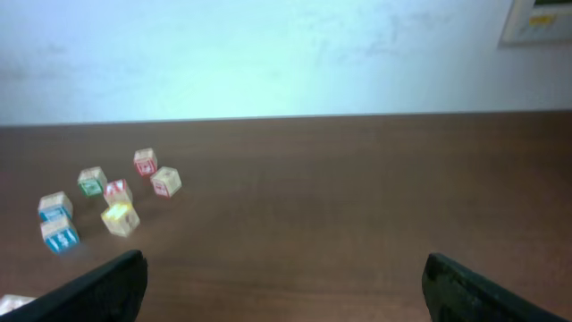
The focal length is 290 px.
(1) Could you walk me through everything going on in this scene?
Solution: A dark brown wooden surface stretches across the view, with a handful of small letter-block-style cubes grouped on the left side. Behind it is a pale, bluish-white backdrop, with part of a light-coloured device showing in the upper right corner. Two dark gripper fingers poke in from the lower left and lower right.
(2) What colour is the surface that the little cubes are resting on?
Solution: The surface is dark brown.
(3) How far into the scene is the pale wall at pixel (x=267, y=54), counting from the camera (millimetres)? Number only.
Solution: 575
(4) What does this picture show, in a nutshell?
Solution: It shows a gripper's view of several small, colourfully marked cubes on a wooden surface in front of a pale backdrop.
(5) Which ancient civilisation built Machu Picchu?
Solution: Machu Picchu was built by the Inca.
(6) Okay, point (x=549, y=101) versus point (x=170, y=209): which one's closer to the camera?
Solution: point (x=170, y=209)
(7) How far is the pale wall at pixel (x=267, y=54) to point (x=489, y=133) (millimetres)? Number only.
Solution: 444
